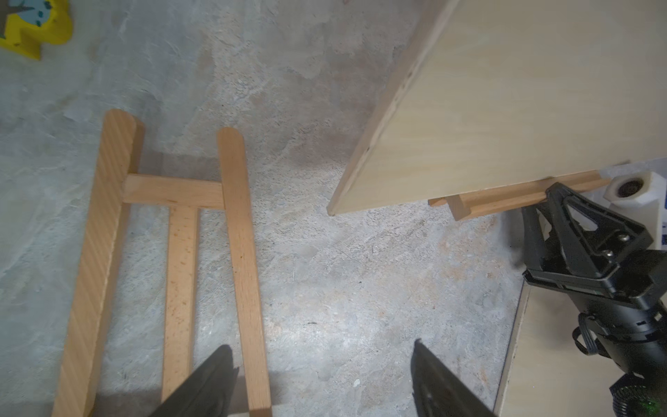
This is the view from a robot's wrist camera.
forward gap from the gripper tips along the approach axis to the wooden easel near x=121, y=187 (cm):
8.3
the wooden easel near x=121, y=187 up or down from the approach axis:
up
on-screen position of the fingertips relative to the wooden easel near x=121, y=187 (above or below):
below
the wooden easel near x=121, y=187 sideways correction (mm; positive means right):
-132
